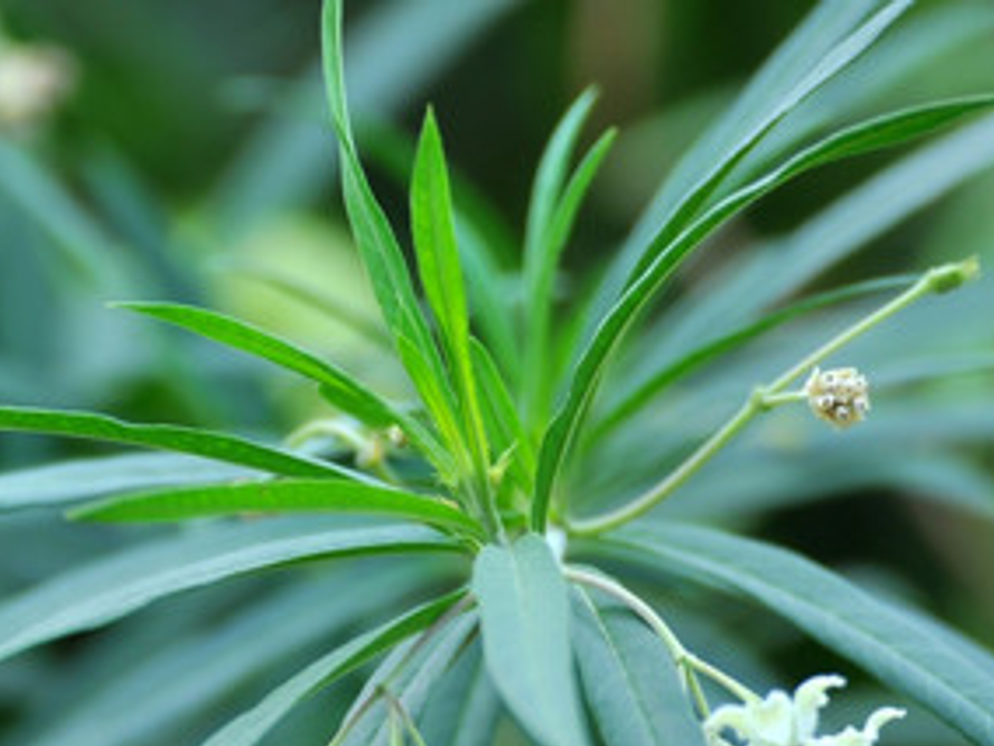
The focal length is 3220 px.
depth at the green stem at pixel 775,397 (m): 0.37
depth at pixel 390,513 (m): 0.36
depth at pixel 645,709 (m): 0.34
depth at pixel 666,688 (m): 0.34
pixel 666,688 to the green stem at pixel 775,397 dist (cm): 5
